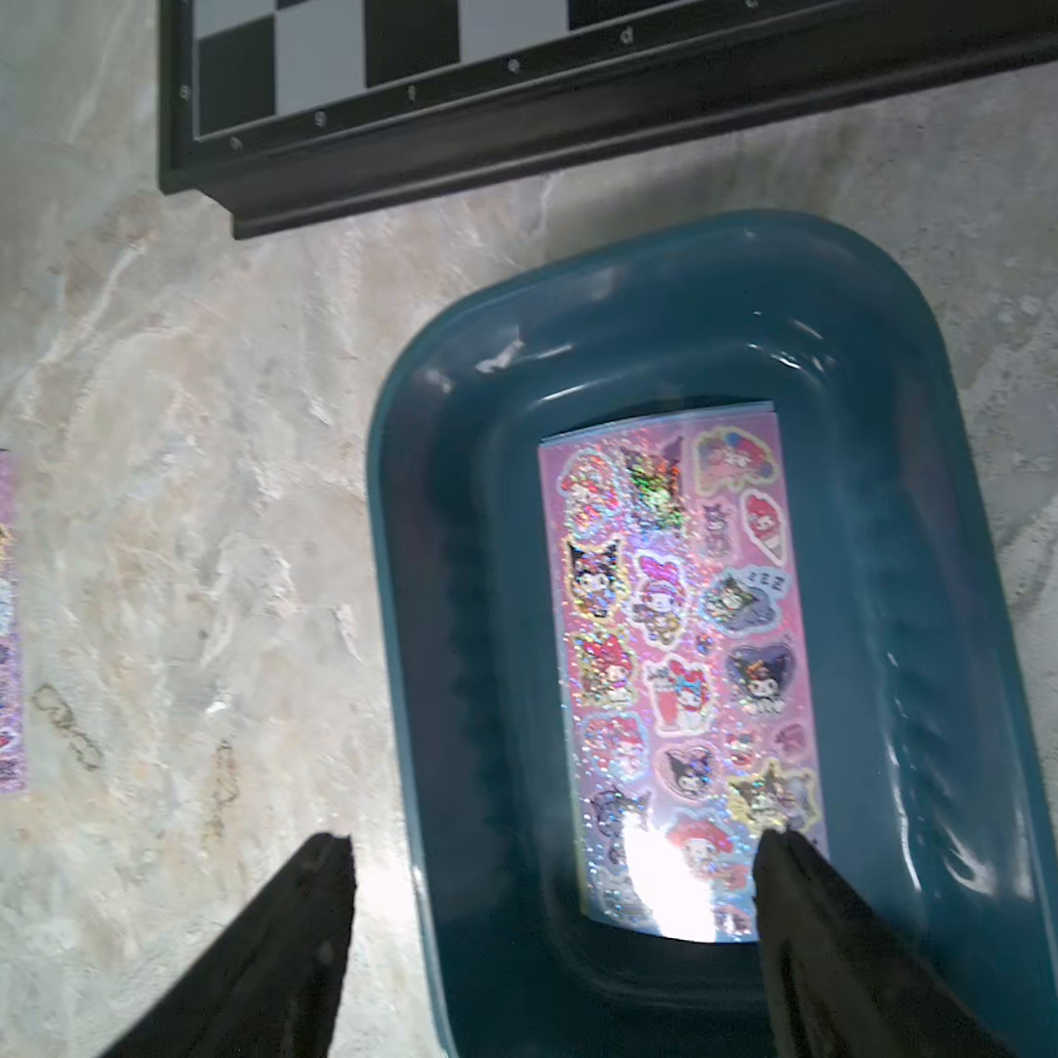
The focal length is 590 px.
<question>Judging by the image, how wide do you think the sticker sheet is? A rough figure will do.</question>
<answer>9 cm</answer>
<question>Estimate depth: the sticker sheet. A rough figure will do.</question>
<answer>21 cm</answer>
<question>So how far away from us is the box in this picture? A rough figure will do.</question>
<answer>16 cm</answer>
